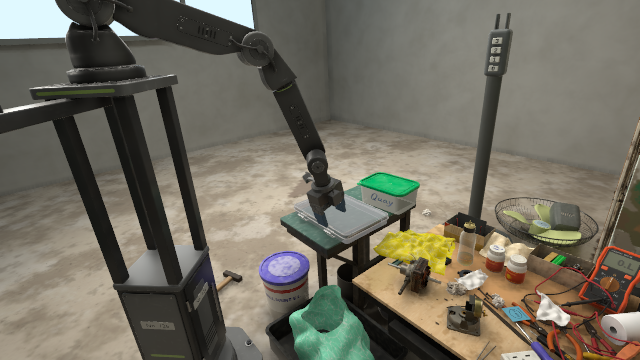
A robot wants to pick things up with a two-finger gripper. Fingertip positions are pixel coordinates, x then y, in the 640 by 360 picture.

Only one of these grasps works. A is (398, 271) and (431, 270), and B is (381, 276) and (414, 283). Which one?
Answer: A

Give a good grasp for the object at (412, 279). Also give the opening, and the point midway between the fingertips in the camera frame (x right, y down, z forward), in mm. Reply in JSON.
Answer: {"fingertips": [[398, 274], [431, 281]], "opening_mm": 86, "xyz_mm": [254, 262, 864]}

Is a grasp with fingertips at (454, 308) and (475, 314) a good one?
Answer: No

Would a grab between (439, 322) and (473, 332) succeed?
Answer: No

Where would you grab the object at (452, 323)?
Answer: [[463, 308], [485, 314]]

